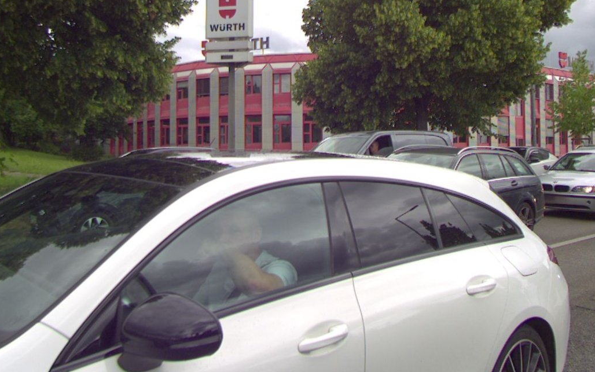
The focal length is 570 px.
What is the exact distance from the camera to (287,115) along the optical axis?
42540 mm

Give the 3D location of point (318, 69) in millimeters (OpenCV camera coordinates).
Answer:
(673, -3811, 19251)

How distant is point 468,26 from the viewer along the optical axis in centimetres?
1704

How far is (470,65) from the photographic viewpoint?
18.2 metres

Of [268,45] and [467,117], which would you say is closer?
[467,117]

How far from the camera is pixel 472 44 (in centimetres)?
1698

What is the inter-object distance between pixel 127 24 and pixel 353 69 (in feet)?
30.7

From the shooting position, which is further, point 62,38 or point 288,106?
point 288,106

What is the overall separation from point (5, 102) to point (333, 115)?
11078 mm

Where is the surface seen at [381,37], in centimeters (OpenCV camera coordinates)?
(239, -411, 1636)

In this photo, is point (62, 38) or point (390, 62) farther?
point (390, 62)

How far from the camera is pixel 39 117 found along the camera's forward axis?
13981mm

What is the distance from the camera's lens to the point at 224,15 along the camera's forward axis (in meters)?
26.4

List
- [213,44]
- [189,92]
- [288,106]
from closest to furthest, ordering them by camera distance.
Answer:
[213,44] < [288,106] < [189,92]

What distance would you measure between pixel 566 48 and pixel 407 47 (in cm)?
4017

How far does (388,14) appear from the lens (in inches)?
641

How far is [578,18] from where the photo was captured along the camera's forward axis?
19.3 meters

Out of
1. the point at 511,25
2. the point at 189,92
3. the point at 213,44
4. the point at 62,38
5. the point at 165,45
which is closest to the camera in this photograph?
the point at 62,38

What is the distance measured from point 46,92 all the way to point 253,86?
26.7 m

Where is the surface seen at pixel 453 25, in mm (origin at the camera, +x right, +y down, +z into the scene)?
(4632, -4628, 17149)

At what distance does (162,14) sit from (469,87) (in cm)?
1114

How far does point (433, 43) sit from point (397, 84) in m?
2.45

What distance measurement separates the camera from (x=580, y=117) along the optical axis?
94.7 ft
